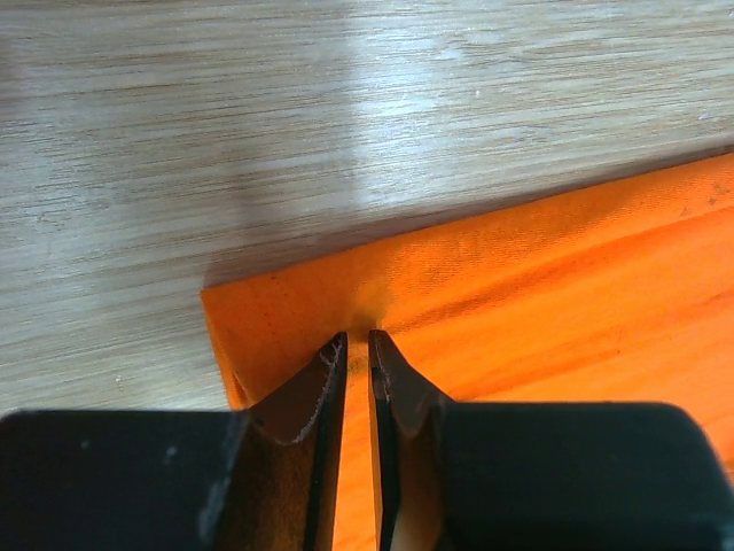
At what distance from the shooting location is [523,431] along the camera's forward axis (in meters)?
0.033

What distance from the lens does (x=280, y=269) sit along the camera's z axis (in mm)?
129

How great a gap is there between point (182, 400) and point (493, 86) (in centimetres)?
13.3

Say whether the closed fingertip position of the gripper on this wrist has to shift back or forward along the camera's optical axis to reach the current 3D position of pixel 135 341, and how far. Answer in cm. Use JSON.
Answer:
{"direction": "back", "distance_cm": 2.1}

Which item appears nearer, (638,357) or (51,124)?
(51,124)

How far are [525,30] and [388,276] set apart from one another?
0.074m

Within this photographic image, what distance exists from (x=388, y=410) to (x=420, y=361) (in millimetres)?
91

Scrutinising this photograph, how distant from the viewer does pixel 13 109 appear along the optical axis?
0.284 ft

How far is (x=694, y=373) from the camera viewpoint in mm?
241

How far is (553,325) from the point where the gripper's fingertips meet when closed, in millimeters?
83

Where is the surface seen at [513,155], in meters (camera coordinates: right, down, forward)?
(0.042, -0.035, 0.129)

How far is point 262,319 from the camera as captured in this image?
0.440 feet

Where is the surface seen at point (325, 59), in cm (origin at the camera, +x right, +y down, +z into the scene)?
(-0.9, -4.8, 9.8)

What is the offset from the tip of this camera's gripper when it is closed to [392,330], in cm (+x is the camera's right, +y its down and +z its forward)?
(1.2, 0.0, 0.5)

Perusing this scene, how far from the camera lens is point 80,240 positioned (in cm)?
10.6

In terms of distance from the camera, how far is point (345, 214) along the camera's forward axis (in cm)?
12.4

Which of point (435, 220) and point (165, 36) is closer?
point (165, 36)

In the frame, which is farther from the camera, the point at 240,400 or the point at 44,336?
the point at 240,400

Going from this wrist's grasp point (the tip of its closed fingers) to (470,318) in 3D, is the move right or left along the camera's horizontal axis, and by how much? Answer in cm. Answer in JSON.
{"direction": "right", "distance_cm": 4.0}

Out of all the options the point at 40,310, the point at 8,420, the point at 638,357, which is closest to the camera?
the point at 8,420

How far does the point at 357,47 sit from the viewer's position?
0.325ft

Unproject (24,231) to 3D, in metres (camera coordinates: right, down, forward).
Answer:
(-0.078, -0.011, 0.101)

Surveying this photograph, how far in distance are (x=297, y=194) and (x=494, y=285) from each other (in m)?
0.077

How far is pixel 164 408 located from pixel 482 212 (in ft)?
0.403

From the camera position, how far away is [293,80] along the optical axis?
0.099 m

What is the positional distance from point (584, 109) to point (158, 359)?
144mm

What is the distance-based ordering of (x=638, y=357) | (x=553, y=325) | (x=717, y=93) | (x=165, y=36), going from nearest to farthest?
(x=165, y=36) < (x=717, y=93) < (x=553, y=325) < (x=638, y=357)
